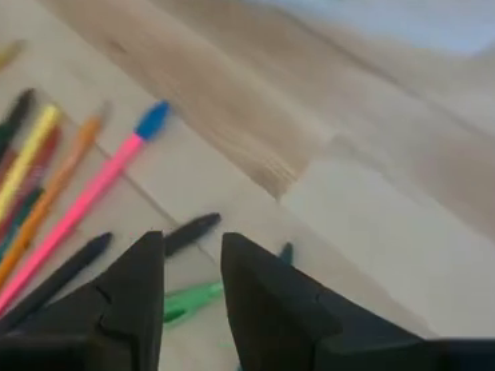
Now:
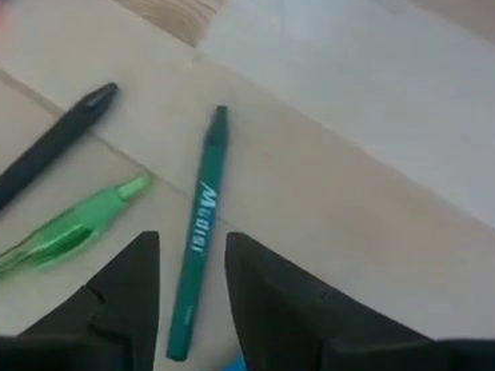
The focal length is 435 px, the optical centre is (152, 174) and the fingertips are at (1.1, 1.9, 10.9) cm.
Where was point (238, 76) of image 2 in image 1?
[304, 224]
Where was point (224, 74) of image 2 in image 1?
[295, 220]
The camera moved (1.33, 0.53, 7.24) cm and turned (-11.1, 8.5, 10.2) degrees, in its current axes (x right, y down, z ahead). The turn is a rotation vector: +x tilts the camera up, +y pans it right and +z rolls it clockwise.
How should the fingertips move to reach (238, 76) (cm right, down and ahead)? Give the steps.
In image 1: (304, 224)
Lens distortion: small
With the camera's turn undone = (304, 224) rotated by (11.1, -8.5, -10.2) degrees = (234, 118)
Parallax in y = 118 - 76 = 42 px
Pixels from centre = 118 - 174 = -56 px
Depth = (focal length * move down - pixels from centre * move ahead) / parallax = (435 * 0.53 - (-56) * 7.24) / 42 = (230.55 - (-405.44)) / 42 = 635.99 / 42 = 15.1 cm
Right of the camera = (x - centre x) * depth / focal length = (238 - 152) * 15.1 / 435 = 3.0 cm
Down from the camera = (y - centre y) * depth / focal length = (76 - 174) * 15.1 / 435 = -3.4 cm
Offset = (right, down, depth) - fingertips = (3.0, -3.4, 15.1) - (1.1, 1.9, 10.9) = (1.9, -5.3, 4.2) cm
If I closed now, would that point be between the fingertips? no
